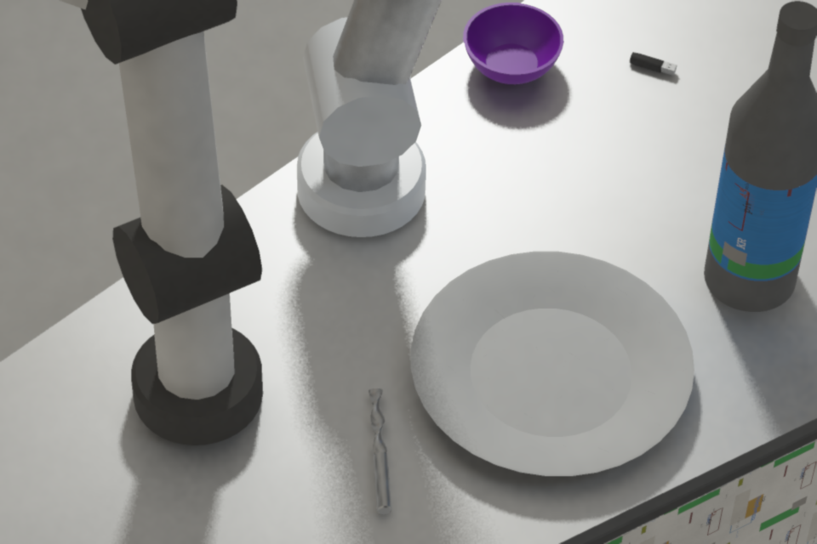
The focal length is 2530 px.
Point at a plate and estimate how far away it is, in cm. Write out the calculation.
Location: (552, 363)
Edges: (411, 363), (693, 363)
Size in pixels = 693 − 411 = 282 px
Real size ≈ 22.3 cm
Depth = focal length × real size ÷ size in pixels = 2530 × 22.3 ÷ 282 = 200.1 cm
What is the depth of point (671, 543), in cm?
142.0
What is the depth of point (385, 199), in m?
2.080
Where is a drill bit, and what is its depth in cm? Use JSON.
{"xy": [379, 455], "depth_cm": 194.5}
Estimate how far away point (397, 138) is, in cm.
202.1
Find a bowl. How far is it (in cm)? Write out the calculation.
Location: (513, 42)
Edges: (464, 43), (563, 43)
Size in pixels = 563 − 464 = 99 px
Real size ≈ 8.7 cm
Depth = focal length × real size ÷ size in pixels = 2530 × 8.7 ÷ 99 = 222.3 cm
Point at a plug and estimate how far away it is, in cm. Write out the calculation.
Location: (652, 64)
Edges: (630, 57), (675, 70)
Size in pixels = √((675 − 630)² + (70 − 57)²) = 47 px
Real size ≈ 4.1 cm
Depth = focal length × real size ÷ size in pixels = 2530 × 4.1 ÷ 47 = 220.7 cm
